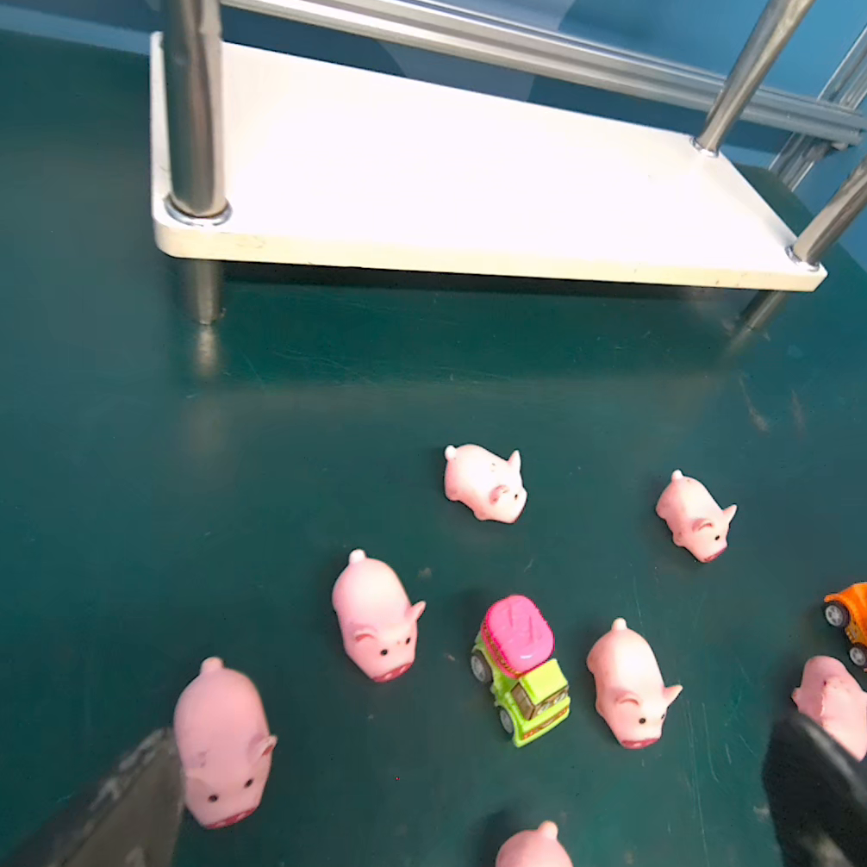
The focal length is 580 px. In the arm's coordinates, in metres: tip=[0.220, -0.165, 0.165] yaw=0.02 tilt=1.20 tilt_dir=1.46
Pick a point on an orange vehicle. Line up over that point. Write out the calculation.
Orange vehicle: pixel (860, 622)
Spot straight below the gripper: (322, 866)
Gap right in the image ≈ 0.284 m
Gap up in the image ≈ 0.107 m
Image right, in the arm's axes = (cos(yaw), sin(yaw)) = (cos(0.02), sin(0.02)) = (1.000, 0.020)
Image up, in the arm's axes = (-sin(yaw), cos(yaw)) = (-0.020, 1.000)
Move = gap right · image right + gap up · image up = 0.284 · (1.000, 0.020) + 0.107 · (-0.020, 1.000) = (0.282, 0.113) m
Goal = tip + move = (0.220, -0.165) + (0.282, 0.113) = (0.502, -0.052) m
Length of the move = √(0.282² + 0.113²) = 0.304 m
Lined up before the move (within 0.02 m)? 0.304 ≥ 0.02, so no
